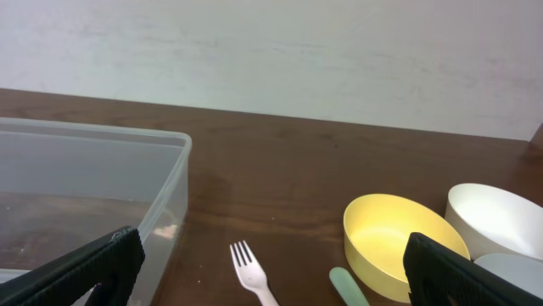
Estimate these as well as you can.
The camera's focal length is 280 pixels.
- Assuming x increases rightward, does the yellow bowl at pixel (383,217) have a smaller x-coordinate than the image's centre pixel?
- No.
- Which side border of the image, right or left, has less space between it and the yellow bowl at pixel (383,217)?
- Right.
